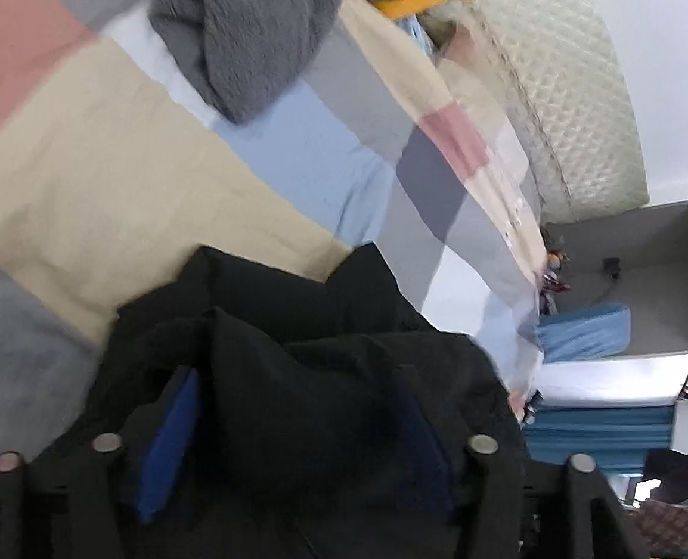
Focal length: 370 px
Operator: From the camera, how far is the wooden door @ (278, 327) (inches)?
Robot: I can't tell, because I don't see any wooden door.
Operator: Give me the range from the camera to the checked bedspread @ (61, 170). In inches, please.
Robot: 8.6 inches, roughly.
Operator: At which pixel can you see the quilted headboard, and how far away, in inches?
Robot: (567, 81), 32.1 inches
